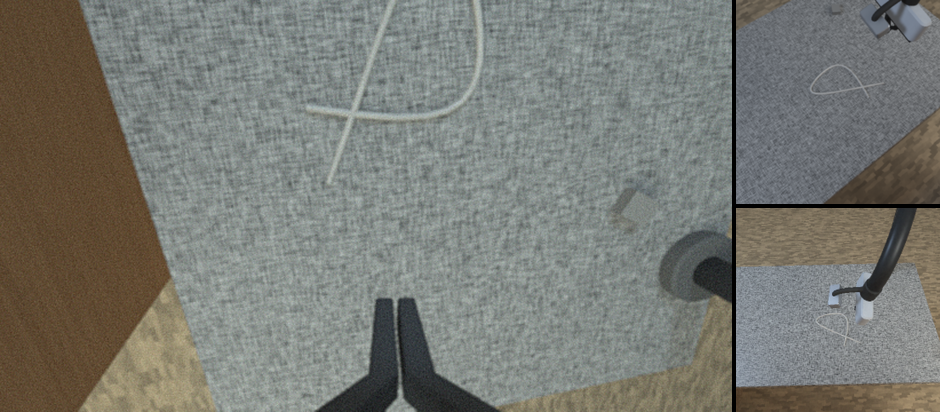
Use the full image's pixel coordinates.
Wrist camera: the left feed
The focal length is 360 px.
Question: Align with the block: left or right? Return JSON.
Answer: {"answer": "right"}

Question: would 20 centimetres of forward travel leave the gripper short of the block
Return JSON.
Answer: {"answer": true}

